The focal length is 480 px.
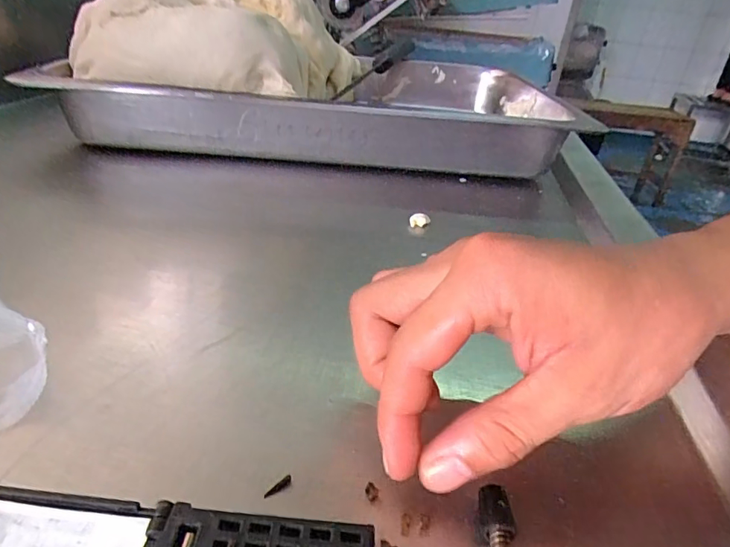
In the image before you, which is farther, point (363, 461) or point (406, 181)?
point (406, 181)

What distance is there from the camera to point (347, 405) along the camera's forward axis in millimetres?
209

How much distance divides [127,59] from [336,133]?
181 mm

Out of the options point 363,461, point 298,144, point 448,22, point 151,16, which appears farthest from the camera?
point 448,22

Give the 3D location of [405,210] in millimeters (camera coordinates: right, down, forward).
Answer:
(34, -53, 404)

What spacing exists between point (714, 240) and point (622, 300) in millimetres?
67

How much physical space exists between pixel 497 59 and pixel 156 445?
102.8cm

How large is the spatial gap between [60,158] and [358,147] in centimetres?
28.0

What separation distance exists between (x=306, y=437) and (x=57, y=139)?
1.329 ft

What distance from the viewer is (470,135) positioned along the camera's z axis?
0.442 metres

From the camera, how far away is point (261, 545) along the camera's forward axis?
0.479 feet

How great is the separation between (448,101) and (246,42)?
0.411 meters

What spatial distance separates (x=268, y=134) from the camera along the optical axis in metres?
0.438

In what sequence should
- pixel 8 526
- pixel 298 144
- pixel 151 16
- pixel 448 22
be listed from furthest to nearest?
1. pixel 448 22
2. pixel 298 144
3. pixel 151 16
4. pixel 8 526

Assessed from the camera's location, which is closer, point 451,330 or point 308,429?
point 451,330

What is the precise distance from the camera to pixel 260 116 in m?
0.420

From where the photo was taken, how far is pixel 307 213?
437 millimetres

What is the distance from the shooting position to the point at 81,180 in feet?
1.489

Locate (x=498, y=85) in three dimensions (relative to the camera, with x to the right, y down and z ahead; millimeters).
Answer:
(195, -274, 699)

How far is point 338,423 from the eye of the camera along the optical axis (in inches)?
7.97

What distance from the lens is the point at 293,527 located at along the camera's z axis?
0.500 feet

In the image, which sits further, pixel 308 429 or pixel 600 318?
pixel 308 429

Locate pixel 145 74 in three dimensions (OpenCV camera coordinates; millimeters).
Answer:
(-181, -164, 391)
